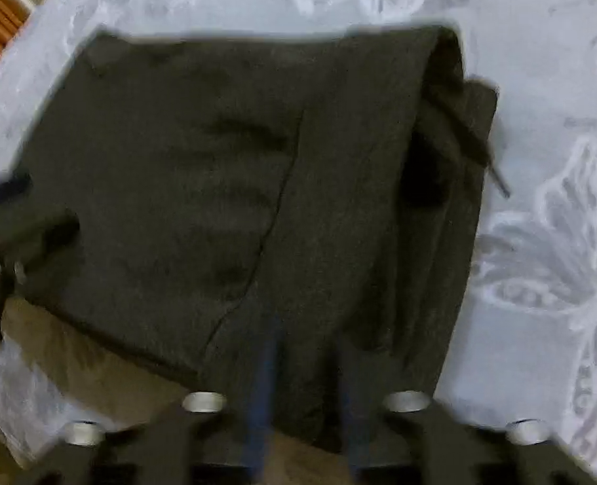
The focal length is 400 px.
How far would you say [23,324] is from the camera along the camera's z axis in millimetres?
225

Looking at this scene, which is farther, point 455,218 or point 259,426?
point 455,218

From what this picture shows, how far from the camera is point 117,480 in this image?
66mm

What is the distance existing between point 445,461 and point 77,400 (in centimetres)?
20.2

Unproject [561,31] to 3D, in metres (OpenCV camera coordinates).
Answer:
(0.155, -0.122, 0.177)

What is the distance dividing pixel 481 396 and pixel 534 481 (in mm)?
81

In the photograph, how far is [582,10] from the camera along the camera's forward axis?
177mm

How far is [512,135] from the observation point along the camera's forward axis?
166 mm

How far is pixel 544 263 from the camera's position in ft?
0.466

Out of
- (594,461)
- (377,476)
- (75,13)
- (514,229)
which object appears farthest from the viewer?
(75,13)

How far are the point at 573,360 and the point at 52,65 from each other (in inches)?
20.37

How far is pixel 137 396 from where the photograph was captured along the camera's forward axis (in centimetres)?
18.0

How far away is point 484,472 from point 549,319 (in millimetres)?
92

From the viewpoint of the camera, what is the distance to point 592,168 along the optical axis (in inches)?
5.79

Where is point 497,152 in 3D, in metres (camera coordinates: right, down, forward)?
(0.091, -0.040, 0.166)

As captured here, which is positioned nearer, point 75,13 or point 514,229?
point 514,229

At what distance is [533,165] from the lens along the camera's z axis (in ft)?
0.519

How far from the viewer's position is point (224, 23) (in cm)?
27.4

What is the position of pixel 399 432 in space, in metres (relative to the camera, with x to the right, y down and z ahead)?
(0.021, 0.041, 0.077)

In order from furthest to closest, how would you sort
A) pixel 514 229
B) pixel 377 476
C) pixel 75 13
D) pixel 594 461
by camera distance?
pixel 75 13
pixel 514 229
pixel 594 461
pixel 377 476

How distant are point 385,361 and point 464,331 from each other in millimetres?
59

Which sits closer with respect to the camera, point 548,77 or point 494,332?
point 494,332

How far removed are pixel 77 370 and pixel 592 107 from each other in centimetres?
31.0
